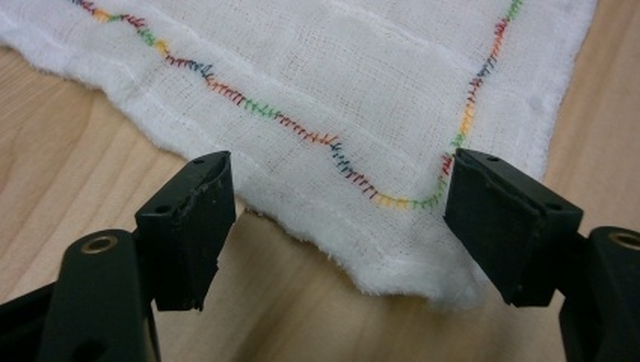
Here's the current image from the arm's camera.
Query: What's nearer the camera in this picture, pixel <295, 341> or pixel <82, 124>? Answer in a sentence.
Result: Between pixel <295, 341> and pixel <82, 124>, the one that comes first in depth is pixel <295, 341>.
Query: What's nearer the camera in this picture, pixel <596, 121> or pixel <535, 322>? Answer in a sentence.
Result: Between pixel <596, 121> and pixel <535, 322>, the one that comes first in depth is pixel <535, 322>.
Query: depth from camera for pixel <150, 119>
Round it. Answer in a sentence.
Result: Seen from the camera, pixel <150, 119> lies at a depth of 11 cm.
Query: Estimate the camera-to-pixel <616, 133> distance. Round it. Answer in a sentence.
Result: Pixel <616, 133> has a depth from the camera of 12 cm.
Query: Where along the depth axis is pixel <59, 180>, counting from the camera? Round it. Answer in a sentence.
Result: The range from the camera to pixel <59, 180> is 11 cm.
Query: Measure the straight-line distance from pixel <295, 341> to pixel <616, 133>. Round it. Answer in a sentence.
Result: distance from pixel <295, 341> to pixel <616, 133> is roughly 13 cm
